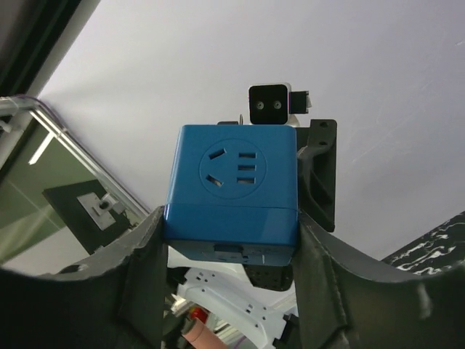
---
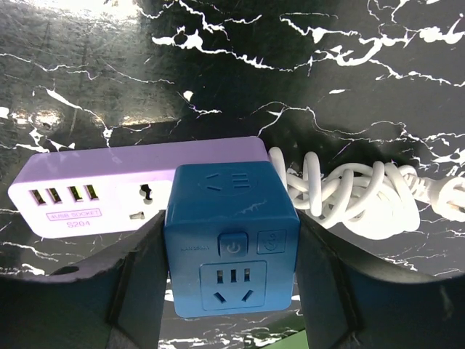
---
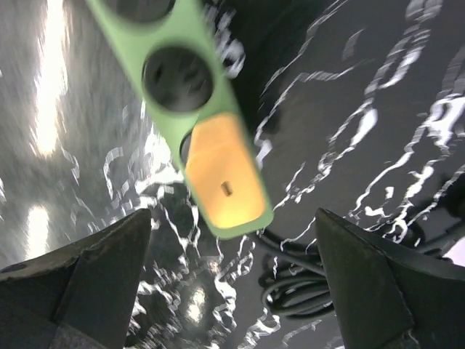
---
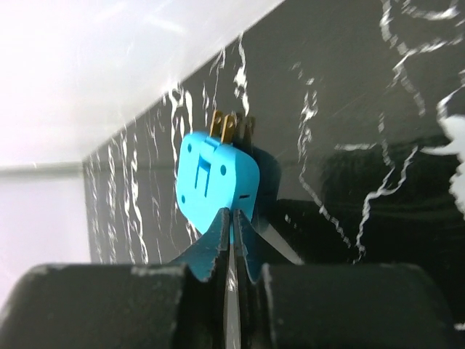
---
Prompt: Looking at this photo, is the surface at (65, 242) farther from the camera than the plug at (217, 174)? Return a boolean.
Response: True

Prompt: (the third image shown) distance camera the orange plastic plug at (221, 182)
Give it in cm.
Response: Somewhere near 13 cm.

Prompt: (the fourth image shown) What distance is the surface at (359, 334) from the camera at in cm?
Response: About 3 cm.

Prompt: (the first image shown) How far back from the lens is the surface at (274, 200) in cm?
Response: The surface at (274, 200) sits about 12 cm away.

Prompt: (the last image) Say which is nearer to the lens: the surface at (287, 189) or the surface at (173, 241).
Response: The surface at (287, 189).

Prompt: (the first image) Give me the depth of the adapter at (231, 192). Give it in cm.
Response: Depth: 12 cm.

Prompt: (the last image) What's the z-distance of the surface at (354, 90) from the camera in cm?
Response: Roughly 11 cm from the viewpoint.

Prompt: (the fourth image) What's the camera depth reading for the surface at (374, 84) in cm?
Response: The camera is 10 cm from the surface at (374, 84).

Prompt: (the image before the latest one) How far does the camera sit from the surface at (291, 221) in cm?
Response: It's 23 cm away.

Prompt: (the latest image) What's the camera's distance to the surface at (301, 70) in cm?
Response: Roughly 12 cm.

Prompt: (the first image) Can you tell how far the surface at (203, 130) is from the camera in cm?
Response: The depth is 14 cm.

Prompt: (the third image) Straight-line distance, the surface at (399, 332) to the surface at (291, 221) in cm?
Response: 16 cm or so.

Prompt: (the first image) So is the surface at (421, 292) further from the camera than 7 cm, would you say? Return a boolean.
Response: False

